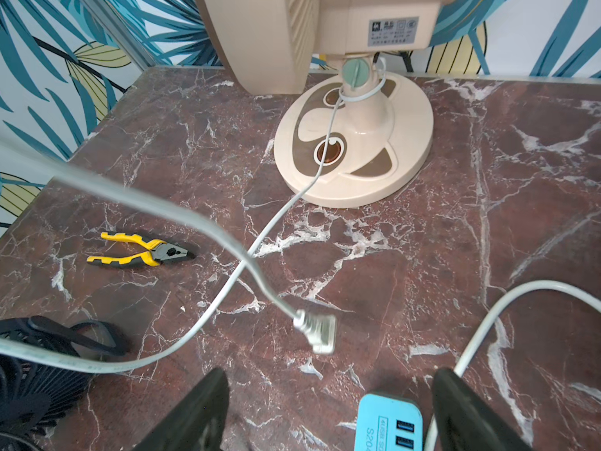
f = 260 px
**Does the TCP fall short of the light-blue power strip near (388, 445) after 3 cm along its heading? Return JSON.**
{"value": true}

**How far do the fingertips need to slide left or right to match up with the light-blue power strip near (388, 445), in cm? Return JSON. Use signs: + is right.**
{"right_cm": 4.4}

